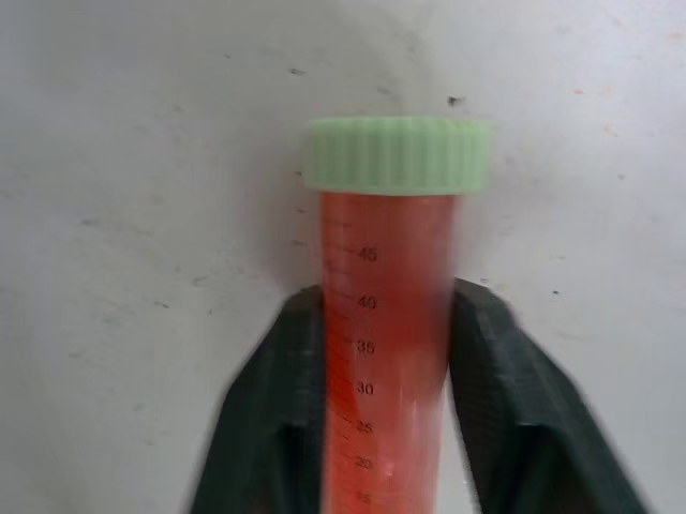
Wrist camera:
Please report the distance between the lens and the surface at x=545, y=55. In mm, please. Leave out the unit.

91

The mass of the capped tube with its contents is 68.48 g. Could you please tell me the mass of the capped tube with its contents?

The capped tube with its contents has a mass of 68.48 g.

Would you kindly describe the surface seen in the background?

It is a whitish-grey surface with small dark specks and marks scattered over it.

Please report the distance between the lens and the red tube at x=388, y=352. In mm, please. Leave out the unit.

81

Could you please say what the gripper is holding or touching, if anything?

The gripper is holding a red tube with a green cap between its dark fingers.

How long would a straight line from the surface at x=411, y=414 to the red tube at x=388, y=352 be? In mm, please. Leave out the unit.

17

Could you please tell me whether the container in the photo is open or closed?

Closed with a cap

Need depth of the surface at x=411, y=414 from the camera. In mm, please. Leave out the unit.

87

